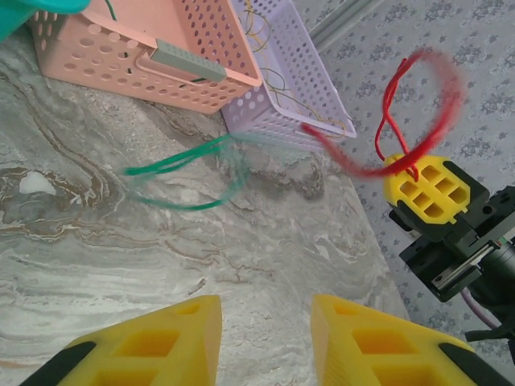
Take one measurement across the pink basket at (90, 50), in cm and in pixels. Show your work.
True size ≈ 21.4 cm
Edge pixels: (38, 56), (253, 56)
Apparent size = 253 - 38 = 215 px
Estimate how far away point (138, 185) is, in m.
0.281
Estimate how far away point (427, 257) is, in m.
0.252
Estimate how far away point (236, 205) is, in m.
0.368
